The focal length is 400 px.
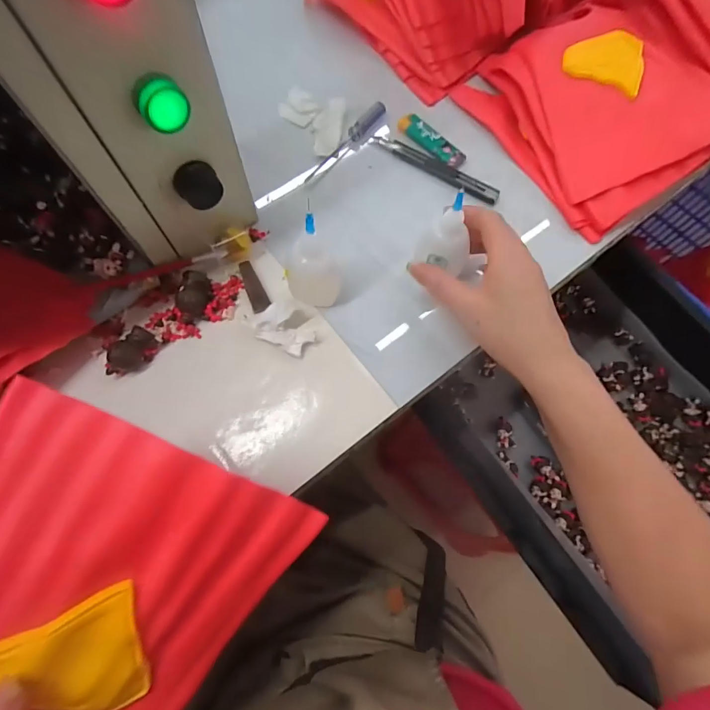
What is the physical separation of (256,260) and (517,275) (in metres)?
0.223

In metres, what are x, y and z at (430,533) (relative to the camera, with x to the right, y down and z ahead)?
(0.187, 0.444, 0.989)

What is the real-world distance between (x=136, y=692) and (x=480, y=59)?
62.0cm

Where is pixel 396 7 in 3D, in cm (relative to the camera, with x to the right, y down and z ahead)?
(4.5, -37.3, 42.7)

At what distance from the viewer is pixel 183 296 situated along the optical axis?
0.325 meters

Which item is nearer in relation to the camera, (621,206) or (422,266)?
(422,266)

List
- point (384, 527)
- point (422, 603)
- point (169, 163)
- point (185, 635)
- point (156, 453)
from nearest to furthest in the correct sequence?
point (156, 453) → point (185, 635) → point (169, 163) → point (422, 603) → point (384, 527)

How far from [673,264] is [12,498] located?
1550 mm

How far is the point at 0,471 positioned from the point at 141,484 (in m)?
0.060

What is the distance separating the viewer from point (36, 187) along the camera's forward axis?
12.33 inches

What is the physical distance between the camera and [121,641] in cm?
20.9

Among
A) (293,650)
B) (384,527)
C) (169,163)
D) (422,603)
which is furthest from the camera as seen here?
(384,527)

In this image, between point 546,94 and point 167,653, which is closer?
point 167,653

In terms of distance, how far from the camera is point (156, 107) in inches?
8.97

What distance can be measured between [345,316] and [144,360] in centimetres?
17.0

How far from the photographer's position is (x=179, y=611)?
22.6 centimetres

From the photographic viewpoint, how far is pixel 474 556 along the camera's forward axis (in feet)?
3.196

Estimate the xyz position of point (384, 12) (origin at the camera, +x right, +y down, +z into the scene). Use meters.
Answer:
(0.033, -0.377, 0.438)

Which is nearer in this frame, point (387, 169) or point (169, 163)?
point (169, 163)

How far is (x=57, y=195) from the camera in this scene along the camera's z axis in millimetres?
317

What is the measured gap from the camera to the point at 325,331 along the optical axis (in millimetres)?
344

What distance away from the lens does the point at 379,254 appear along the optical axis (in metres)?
0.377

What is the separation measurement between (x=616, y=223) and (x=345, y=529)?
403 millimetres
